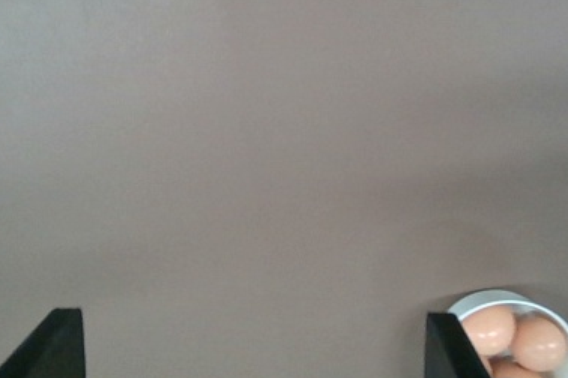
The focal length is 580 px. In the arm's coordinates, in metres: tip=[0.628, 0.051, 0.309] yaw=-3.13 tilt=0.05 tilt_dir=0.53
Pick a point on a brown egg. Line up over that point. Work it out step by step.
Brown egg: pixel (507, 369)
Where the gripper would land: (297, 132)
Error right in the image: about 0.168 m
Error up in the image: about -0.191 m
Image right, in the arm's axes = (cos(yaw), sin(yaw)) = (cos(-3.13), sin(-3.13)) = (-1.000, -0.012)
Image up, in the arm's axes = (-sin(yaw), cos(yaw)) = (0.012, -1.000)
Move = error right * image right + error up * image up = 0.168 * (-1.000, -0.012) + (-0.191) * (0.012, -1.000) = (-0.170, 0.189) m
New position = tip + move = (0.628, 0.051) + (-0.170, 0.189) = (0.458, 0.240) m
Distance to move = sqrt((-0.170)^2 + 0.189^2) = 0.254 m
Lined up to begin with (within 0.02 m)? 0.254 >= 0.02, so no
